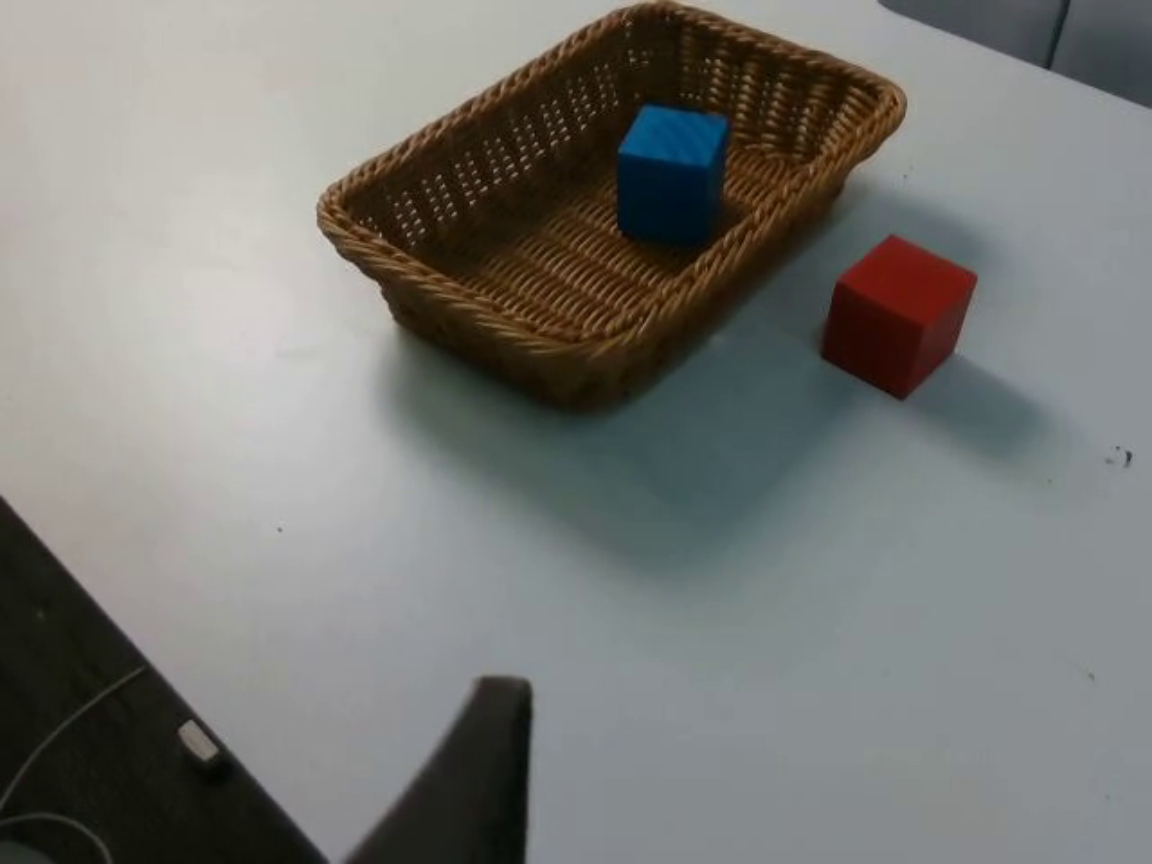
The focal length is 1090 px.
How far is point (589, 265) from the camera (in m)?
0.60
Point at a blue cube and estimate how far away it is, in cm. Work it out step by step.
Location: (675, 171)
Endpoints: (660, 243), (678, 109)
Apparent size = sqrt((678 - 660)^2 + (243 - 109)^2) = 135 px
Actual size ≈ 7.2 cm
Depth = focal length * actual size / apparent size = 1090 * 7.2 / 135 = 58.1 cm
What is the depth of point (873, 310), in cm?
52.1
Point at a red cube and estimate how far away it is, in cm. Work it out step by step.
Location: (899, 315)
Endpoints: (862, 381), (927, 251)
Apparent size = sqrt((927 - 862)^2 + (381 - 251)^2) = 145 px
Actual size ≈ 7.0 cm
Depth = focal length * actual size / apparent size = 1090 * 7.0 / 145 = 52.6 cm
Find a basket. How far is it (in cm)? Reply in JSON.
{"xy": [470, 270], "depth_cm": 60.1}
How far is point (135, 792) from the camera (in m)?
1.25
